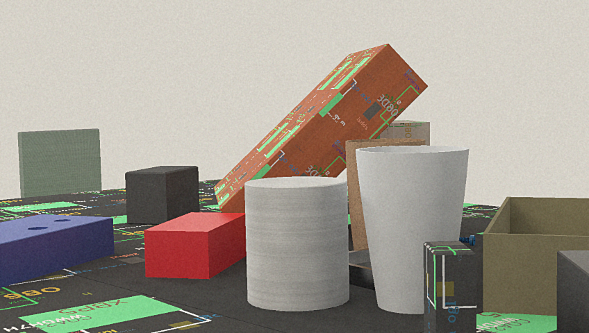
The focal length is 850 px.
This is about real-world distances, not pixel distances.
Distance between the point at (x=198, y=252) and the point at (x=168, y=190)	23.6 centimeters
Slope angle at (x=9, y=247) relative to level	90°
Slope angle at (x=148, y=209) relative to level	90°
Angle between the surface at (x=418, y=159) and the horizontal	85°
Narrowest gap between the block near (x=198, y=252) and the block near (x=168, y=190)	14.3 centimeters
